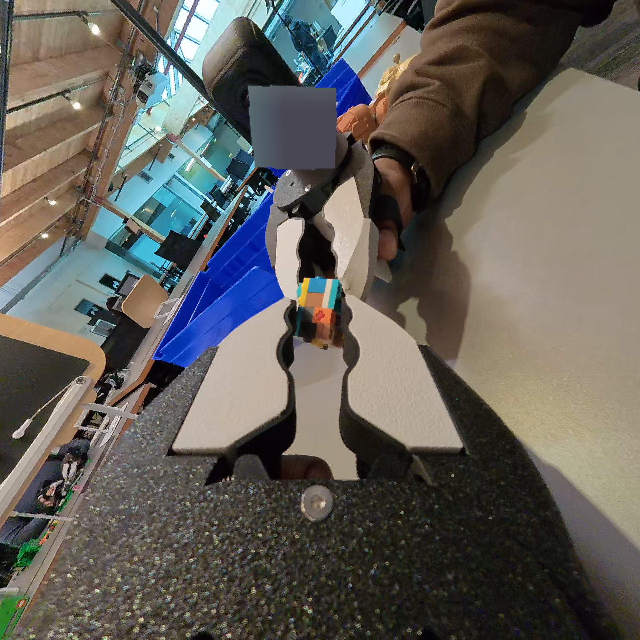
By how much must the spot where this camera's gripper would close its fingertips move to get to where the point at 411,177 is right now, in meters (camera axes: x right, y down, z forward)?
(0.087, -0.125, 0.109)

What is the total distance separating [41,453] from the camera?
14.28 inches

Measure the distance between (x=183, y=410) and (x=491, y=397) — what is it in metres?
0.16

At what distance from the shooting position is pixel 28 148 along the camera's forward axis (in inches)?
157.22

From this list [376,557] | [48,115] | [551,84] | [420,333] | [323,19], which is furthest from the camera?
[323,19]

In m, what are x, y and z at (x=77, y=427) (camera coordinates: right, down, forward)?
(-1.260, 0.558, 1.394)

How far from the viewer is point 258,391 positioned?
77mm

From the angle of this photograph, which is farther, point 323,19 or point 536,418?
point 323,19

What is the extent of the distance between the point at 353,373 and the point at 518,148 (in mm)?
287

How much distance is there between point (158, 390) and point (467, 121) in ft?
7.11

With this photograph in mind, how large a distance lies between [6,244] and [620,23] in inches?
317.16

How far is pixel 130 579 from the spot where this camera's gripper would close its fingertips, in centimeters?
11.8

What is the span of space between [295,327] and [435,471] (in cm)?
8.1

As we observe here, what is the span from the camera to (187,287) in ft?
6.69

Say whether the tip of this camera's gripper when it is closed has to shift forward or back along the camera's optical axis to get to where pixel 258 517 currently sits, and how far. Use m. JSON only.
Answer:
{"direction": "back", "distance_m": 0.096}

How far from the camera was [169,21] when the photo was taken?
4252mm

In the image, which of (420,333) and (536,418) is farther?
(420,333)

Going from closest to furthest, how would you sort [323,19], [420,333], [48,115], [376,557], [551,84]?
[376,557] → [420,333] → [551,84] → [48,115] → [323,19]

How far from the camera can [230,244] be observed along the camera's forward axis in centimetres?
49.4

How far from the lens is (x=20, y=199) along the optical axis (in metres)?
4.53

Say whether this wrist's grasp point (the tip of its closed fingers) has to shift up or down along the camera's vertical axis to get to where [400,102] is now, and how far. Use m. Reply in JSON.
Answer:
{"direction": "up", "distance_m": 0.201}

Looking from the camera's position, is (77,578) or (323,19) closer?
(77,578)

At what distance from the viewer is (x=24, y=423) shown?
1.205 ft

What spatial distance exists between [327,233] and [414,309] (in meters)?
0.10

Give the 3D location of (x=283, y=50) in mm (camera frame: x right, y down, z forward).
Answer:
(-597, -4405, 4389)

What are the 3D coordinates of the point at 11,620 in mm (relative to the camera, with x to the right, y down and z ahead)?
(-1095, 1068, 954)

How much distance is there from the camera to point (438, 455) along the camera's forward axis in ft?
0.20
